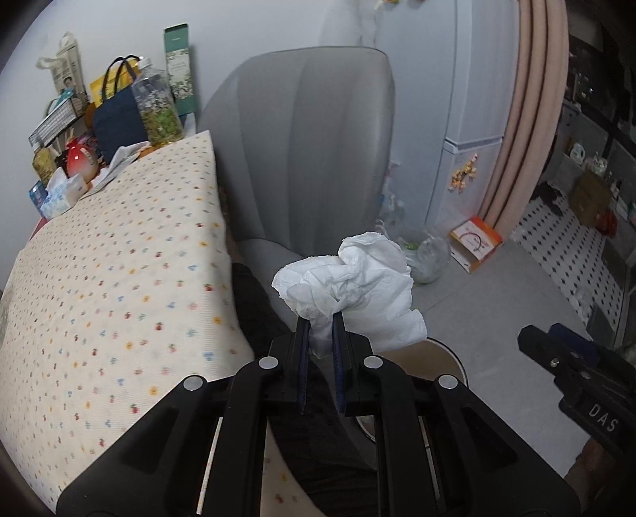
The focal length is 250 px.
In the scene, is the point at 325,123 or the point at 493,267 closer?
the point at 325,123

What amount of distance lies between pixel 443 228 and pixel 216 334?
1091mm

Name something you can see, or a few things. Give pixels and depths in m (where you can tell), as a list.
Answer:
- clear jar (157, 107)
- tissue pack (59, 195)
- grey chair (310, 151): 0.419 m
- navy bag (117, 123)
- crumpled white tissue (354, 286): 0.127 m
- table (99, 278)

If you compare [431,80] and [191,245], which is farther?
[431,80]

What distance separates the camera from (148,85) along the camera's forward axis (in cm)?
33.2

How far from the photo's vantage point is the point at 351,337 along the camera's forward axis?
0.311 feet

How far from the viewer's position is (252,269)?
1.879ft

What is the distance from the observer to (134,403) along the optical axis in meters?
0.12

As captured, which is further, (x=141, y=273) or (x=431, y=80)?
(x=431, y=80)

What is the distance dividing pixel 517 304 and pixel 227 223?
1.28 metres

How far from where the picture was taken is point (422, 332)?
0.435 feet

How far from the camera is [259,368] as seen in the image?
75 mm

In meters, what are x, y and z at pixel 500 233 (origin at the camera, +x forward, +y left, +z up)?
(1.045, -0.986, 0.115)

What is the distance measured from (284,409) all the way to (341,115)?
1.241ft

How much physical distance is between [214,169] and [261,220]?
0.817ft

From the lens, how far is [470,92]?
531mm

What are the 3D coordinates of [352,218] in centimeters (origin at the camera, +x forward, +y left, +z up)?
(34.4, -4.9, 5.1)

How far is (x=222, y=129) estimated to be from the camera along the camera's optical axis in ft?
1.56
